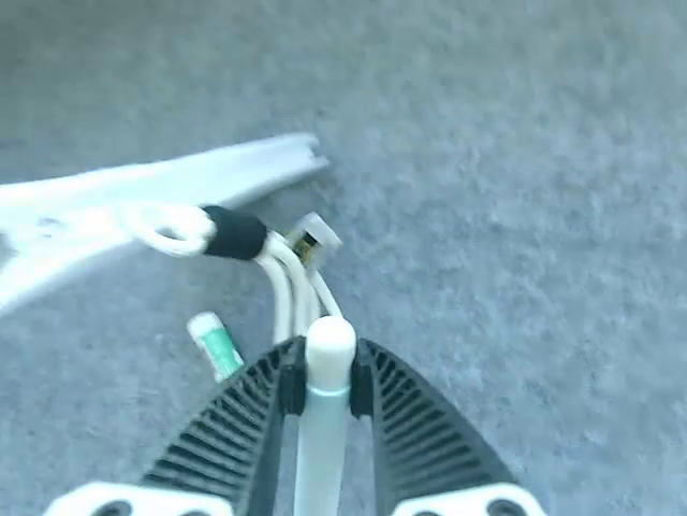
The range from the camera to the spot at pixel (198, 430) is 91 mm.
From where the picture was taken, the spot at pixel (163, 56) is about 376 mm away.
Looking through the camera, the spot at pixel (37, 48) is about 448 mm away.
